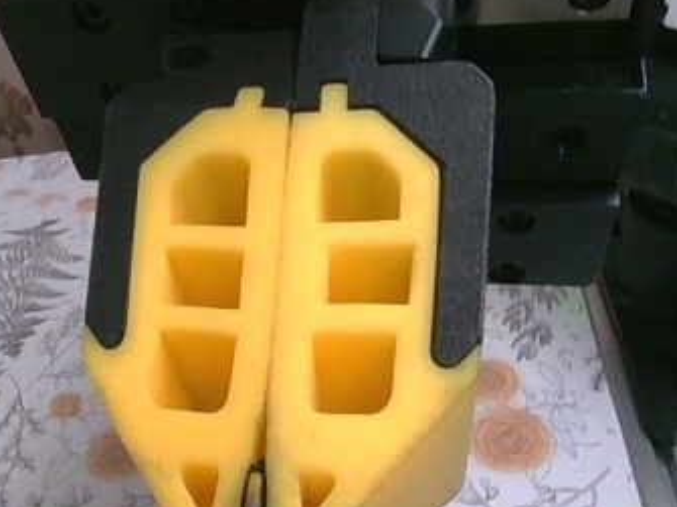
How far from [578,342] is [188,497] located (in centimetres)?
37.5

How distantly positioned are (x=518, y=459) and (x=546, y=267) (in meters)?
0.248

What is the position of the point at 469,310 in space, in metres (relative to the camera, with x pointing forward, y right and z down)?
(0.097, 0.016, 0.007)

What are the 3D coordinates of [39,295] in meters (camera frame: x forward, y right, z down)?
(0.531, -0.209, 0.029)

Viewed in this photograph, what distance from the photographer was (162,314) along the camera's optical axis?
0.100 m

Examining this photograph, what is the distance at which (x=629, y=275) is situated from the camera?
0.429m

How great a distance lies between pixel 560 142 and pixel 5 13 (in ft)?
0.310

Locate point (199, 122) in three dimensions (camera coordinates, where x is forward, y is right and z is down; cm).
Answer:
(11.0, -1.9, -1.8)

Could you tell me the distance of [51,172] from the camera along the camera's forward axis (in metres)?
0.671

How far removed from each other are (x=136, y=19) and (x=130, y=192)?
3.2 centimetres

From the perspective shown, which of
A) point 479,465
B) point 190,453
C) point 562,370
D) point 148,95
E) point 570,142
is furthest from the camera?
point 562,370

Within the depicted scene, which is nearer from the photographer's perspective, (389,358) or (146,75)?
(389,358)

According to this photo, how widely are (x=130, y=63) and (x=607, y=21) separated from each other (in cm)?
7.6

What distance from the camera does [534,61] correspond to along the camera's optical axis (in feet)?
0.455

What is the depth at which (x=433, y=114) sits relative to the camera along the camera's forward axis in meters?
0.108

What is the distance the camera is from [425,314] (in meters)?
0.098

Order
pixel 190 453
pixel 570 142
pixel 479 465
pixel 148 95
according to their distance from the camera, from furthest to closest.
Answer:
1. pixel 479 465
2. pixel 570 142
3. pixel 148 95
4. pixel 190 453

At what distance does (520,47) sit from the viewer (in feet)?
0.448

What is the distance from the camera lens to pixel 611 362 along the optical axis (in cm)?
42.4

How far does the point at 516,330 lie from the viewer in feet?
1.479

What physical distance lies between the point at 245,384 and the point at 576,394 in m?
0.343

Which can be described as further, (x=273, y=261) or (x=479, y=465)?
(x=479, y=465)

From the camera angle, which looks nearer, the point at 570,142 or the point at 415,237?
the point at 415,237
